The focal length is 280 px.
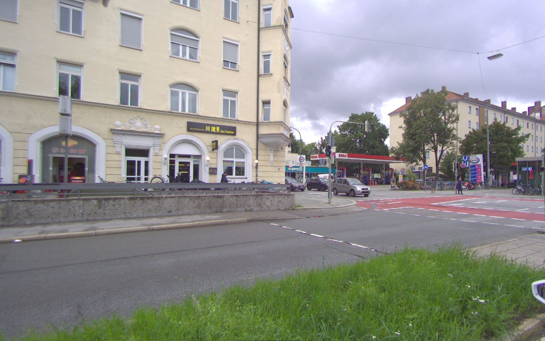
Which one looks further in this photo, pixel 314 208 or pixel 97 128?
pixel 97 128

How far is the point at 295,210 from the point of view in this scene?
1204cm

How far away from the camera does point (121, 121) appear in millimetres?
16759

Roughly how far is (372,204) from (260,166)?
914 centimetres

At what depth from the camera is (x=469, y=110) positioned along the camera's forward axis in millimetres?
56968

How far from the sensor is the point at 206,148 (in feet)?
63.8

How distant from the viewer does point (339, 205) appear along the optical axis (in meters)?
14.1

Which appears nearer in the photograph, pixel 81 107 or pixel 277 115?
pixel 81 107

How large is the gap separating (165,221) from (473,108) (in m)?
67.4

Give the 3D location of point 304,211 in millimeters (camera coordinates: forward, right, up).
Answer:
(12049, 1279, -1598)

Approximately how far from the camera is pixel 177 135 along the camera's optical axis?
18.4m

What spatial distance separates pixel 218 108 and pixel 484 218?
53.4 ft

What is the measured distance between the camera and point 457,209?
13234 mm

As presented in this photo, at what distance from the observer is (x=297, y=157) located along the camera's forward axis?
174ft

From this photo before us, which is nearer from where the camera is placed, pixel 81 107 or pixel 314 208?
pixel 314 208

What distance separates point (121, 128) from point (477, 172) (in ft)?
152

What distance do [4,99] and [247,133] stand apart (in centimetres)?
1354

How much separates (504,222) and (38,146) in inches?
834

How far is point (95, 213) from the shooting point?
9.03 meters

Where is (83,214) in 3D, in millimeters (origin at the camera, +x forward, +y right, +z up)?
(8879, -6077, -1279)

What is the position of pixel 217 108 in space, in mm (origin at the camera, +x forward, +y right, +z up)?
(19808, -4088, 4334)

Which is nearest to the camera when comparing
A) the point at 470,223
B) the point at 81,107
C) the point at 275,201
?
the point at 470,223

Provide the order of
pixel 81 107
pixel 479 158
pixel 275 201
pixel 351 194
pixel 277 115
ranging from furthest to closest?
pixel 479 158
pixel 351 194
pixel 277 115
pixel 81 107
pixel 275 201
